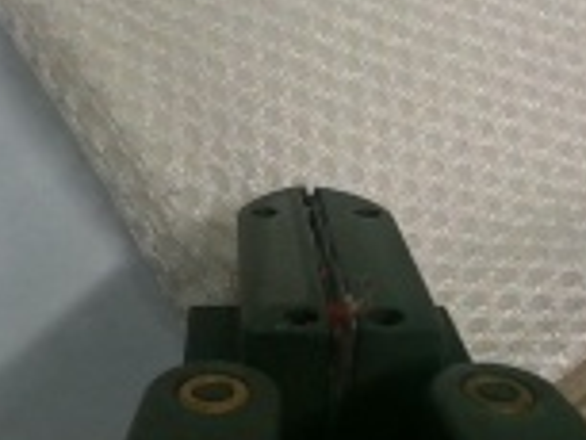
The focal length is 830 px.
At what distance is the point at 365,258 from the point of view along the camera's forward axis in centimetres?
8.9

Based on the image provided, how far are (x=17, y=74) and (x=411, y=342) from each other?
0.07 m

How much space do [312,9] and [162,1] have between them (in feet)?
0.08

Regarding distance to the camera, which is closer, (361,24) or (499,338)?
(499,338)

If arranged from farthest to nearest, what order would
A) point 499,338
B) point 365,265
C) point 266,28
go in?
point 266,28
point 499,338
point 365,265

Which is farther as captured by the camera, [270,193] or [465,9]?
[465,9]

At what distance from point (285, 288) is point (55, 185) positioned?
0.144 feet

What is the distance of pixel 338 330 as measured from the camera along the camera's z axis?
0.250ft

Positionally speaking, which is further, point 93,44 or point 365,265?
point 93,44

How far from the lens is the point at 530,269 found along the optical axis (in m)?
0.12

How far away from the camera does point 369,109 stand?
127 mm

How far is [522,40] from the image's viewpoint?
13.8 centimetres

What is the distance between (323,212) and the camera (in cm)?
9.9

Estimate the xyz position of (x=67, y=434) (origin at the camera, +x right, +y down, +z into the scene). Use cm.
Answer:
(-2.9, 2.7, 10.2)

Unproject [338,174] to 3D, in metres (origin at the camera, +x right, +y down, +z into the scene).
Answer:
(0.006, -0.007, 0.123)

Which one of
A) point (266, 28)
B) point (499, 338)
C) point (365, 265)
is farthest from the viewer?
point (266, 28)

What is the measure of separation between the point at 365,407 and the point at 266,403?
0.01m

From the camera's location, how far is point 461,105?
0.431 feet

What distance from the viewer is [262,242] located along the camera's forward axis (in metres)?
0.09

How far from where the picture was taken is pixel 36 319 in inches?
4.14

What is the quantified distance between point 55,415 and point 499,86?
0.08m

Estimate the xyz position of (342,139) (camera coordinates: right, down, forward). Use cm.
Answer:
(0.7, -1.2, 12.5)
